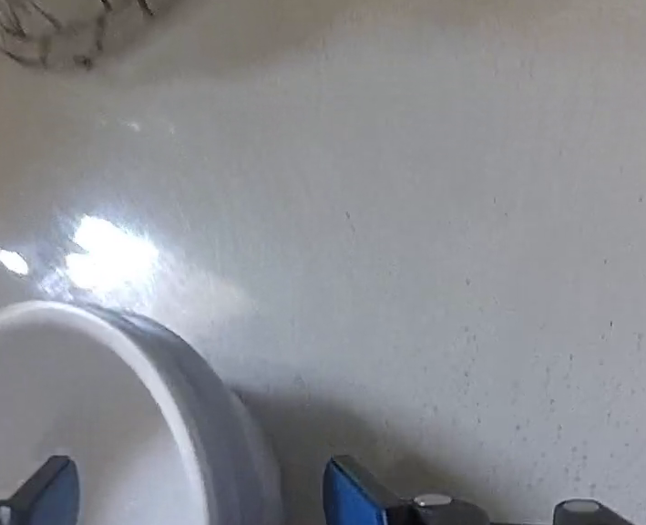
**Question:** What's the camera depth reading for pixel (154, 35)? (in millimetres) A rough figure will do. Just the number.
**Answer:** 275

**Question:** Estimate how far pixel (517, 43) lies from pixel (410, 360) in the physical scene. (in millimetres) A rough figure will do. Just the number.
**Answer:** 109

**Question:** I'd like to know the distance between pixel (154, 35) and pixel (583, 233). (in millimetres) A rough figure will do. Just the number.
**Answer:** 194

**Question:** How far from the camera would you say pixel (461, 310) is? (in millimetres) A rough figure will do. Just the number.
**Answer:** 194

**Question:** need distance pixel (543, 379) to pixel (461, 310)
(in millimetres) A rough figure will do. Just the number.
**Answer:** 32

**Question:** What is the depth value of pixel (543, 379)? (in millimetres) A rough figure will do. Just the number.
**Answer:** 180

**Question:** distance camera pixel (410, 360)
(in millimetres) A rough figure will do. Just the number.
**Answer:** 195

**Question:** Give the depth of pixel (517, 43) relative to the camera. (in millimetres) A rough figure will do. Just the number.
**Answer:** 210

